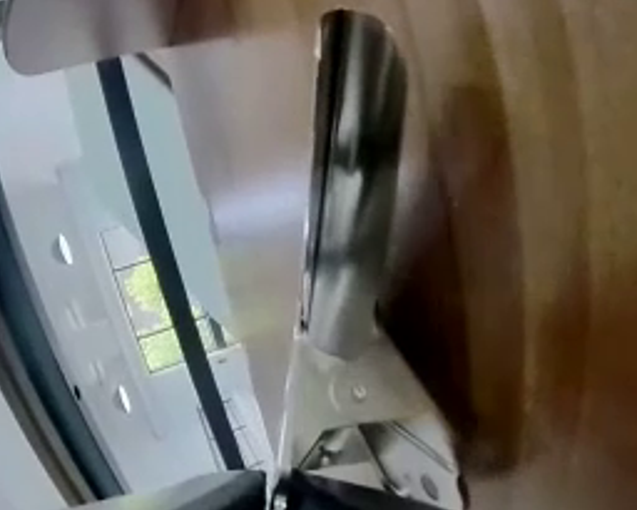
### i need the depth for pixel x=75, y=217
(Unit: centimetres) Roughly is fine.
Looks like 537 cm.

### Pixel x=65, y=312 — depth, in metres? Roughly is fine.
Looks like 5.22 m.

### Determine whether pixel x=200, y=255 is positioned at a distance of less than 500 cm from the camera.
yep

